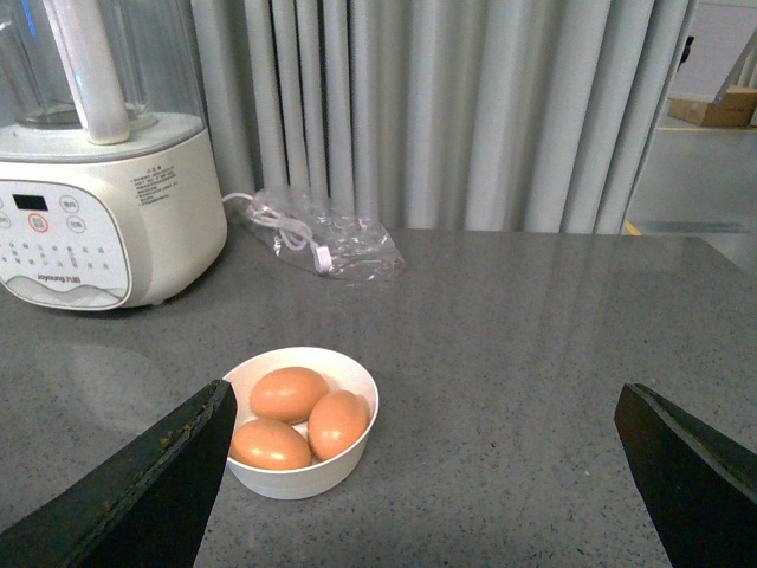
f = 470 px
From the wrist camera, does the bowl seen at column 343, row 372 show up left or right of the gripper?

Left.

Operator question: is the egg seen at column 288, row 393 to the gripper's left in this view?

Yes.

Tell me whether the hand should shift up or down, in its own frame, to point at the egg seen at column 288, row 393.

Down.

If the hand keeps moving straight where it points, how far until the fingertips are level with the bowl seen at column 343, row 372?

21.0 cm.

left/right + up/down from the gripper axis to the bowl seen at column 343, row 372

3.6 cm left, then 17.0 cm down.

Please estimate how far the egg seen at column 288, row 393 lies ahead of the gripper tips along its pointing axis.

18.4 cm.

